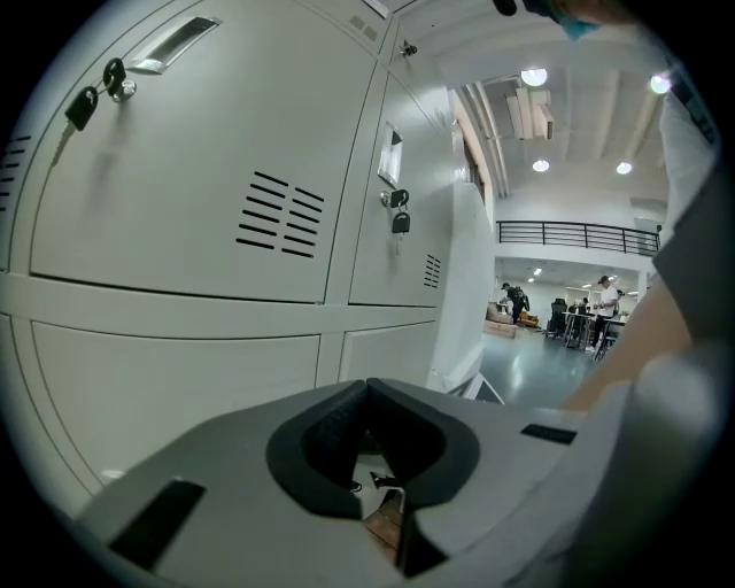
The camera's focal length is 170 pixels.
estimated depth of the spot at (404, 341) = 28 centimeters
3D dist the spot at (404, 341) to the spot at (461, 260) = 24 centimeters
farther of the spot at (299, 219) and the spot at (461, 260) = the spot at (461, 260)
